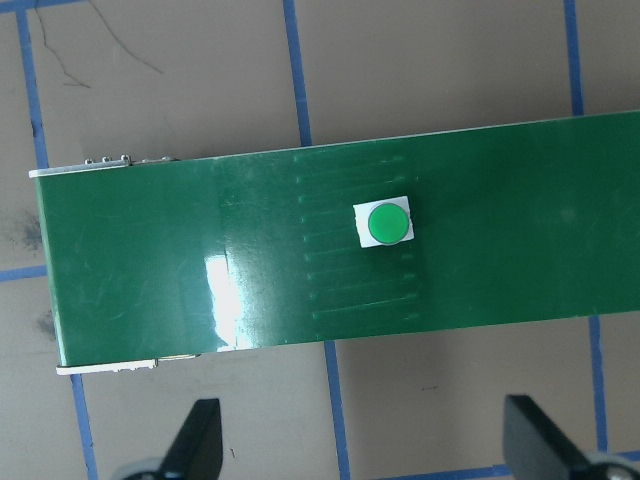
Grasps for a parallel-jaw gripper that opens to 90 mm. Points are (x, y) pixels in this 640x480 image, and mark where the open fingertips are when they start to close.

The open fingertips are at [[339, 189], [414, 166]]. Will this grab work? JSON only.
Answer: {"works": false, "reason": "misses"}

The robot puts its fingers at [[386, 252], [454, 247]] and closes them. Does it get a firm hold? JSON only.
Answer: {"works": false, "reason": "finger_hits_object"}

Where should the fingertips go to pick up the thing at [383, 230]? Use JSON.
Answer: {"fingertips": [[346, 228], [423, 215]]}

